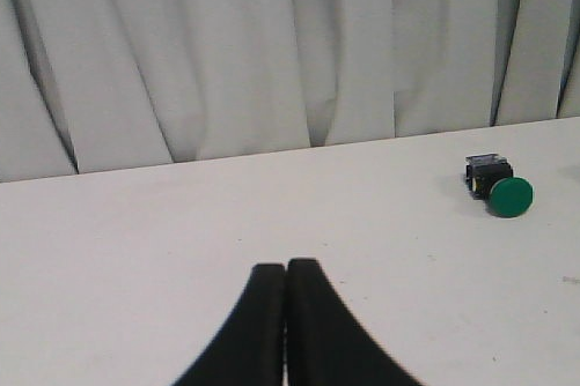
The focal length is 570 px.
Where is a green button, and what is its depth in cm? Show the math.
Position in the image: (512, 193)
Edge pixels: (490, 197), (533, 197)
Apparent size = 533 - 490 = 43 px
Real size ≈ 3.6 cm
Distance from the camera = focal length · real size / apparent size = 570 · 3.6 / 43 = 47.7 cm
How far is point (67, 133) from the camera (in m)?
0.654
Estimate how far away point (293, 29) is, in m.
0.608
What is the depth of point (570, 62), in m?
0.672
